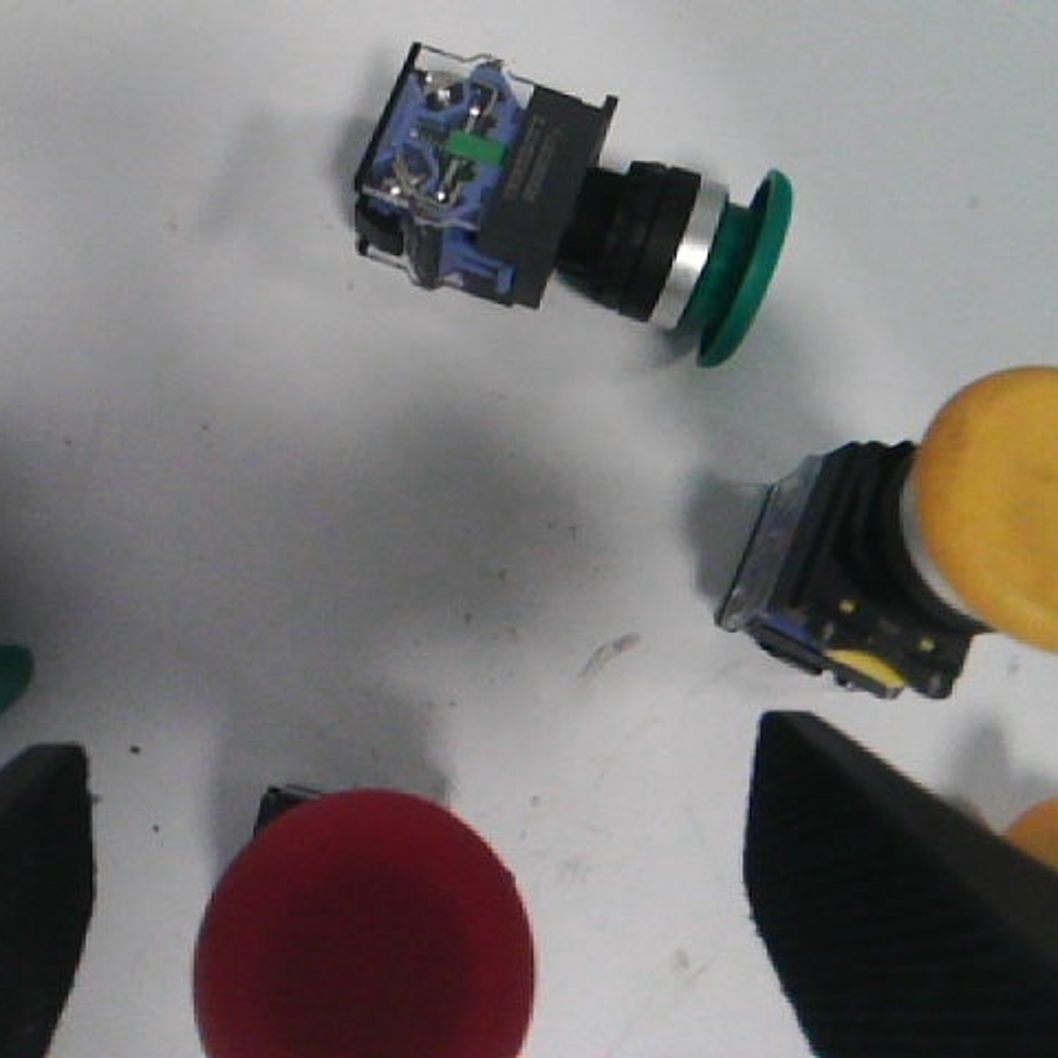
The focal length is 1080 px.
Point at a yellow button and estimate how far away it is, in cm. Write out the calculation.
Location: (1030, 479)
Edges: (1031, 369), (1031, 644)
Size in the image = 644 − 369 = 275 px
Physical size ≈ 3.7 cm
Distance from the camera = focal length × physical size ÷ size in the image = 1080 × 3.7 ÷ 275 = 14.5 cm
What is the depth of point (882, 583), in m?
0.167
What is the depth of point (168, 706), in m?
0.203
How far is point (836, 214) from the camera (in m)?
0.237
